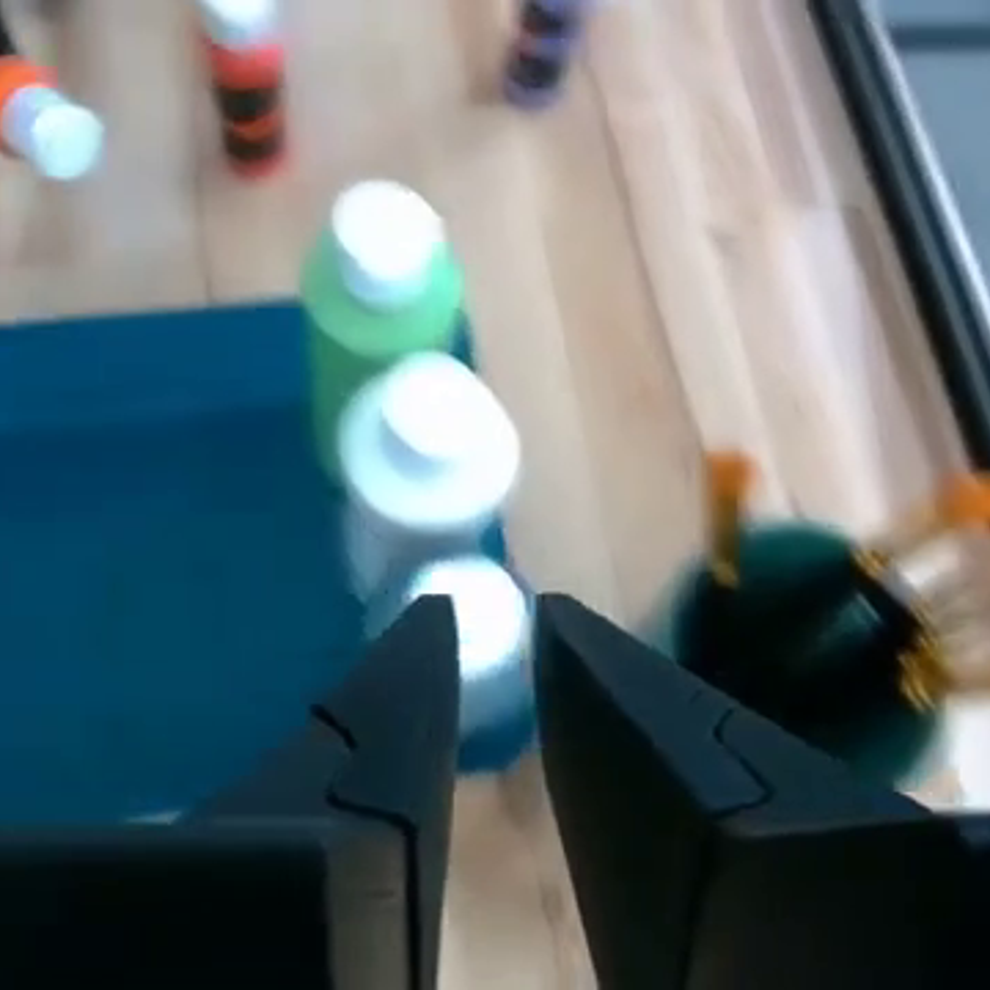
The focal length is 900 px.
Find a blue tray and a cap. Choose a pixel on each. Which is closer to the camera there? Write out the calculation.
Blue tray: pixel (61, 622), depth ≈ 36.5 cm
Cap: pixel (386, 221), depth ≈ 24.7 cm
Depths: 24.7 < 36.5
Answer: cap
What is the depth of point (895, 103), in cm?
47.2
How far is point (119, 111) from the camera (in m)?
0.450
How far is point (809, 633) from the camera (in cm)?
29.1
